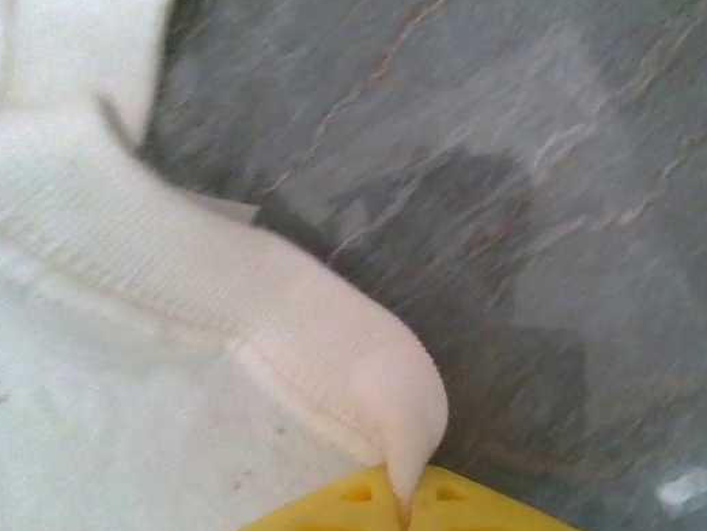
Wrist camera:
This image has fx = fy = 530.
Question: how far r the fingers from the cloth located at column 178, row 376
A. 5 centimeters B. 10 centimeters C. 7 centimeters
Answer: A. 5 centimeters

